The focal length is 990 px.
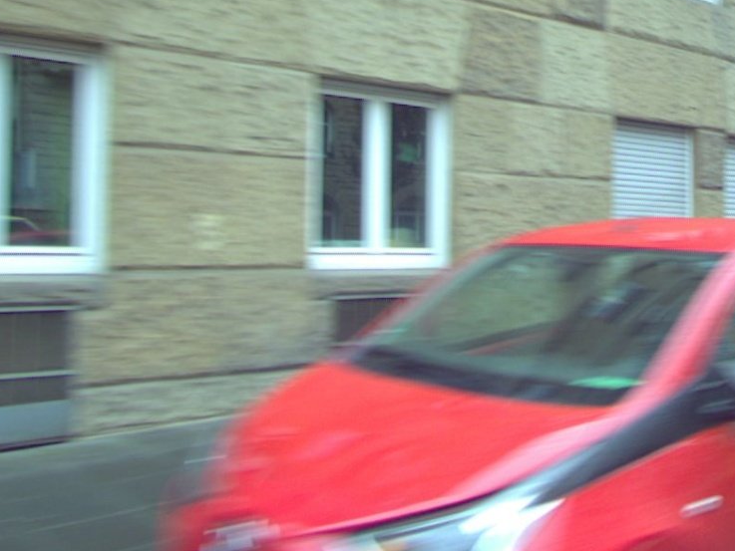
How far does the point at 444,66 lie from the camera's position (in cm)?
797

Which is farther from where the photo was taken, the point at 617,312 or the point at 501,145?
the point at 501,145

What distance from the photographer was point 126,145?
6.36 meters

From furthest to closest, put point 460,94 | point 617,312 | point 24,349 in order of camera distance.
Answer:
point 460,94 → point 24,349 → point 617,312

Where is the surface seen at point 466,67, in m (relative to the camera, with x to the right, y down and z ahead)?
(0.82, -1.66, 8.06)

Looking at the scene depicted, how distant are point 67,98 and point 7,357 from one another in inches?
67.2

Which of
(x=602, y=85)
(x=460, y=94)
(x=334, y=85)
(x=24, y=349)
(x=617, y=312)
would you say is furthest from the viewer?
(x=602, y=85)

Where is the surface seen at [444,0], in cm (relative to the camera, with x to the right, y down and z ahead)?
(63, -215, 790)

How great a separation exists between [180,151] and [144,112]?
0.34m

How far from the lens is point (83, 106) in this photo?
20.9ft

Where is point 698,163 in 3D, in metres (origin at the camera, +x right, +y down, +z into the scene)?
(3.50, -1.13, 10.13)

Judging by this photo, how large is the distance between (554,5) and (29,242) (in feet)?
15.9

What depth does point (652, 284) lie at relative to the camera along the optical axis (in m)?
4.15

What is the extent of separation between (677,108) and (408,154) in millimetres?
3452

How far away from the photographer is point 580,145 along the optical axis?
8.95 m

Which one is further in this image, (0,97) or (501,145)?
(501,145)

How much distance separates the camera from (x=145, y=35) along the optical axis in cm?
642

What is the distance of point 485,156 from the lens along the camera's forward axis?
27.1 feet

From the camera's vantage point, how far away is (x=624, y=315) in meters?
4.33

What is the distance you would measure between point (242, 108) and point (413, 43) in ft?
5.35

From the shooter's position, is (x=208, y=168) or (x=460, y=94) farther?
(x=460, y=94)

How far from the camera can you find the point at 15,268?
20.4 ft

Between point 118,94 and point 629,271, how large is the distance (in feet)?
12.1
